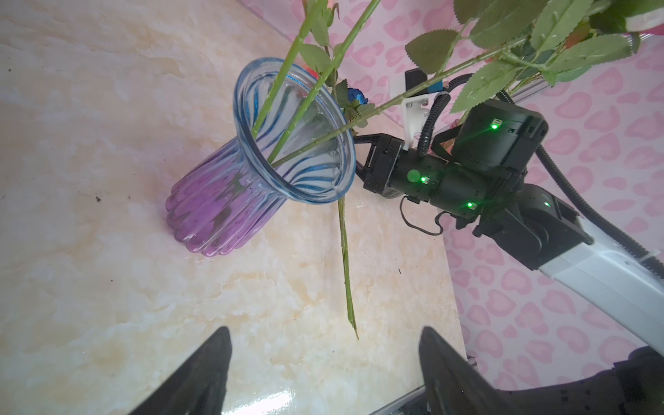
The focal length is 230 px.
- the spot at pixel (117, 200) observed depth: 25.6cm
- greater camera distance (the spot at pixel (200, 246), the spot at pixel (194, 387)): the spot at pixel (200, 246)
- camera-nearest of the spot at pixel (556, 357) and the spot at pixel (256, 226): the spot at pixel (256, 226)
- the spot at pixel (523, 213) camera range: 24.5cm
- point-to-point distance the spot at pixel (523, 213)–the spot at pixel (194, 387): 31.0cm
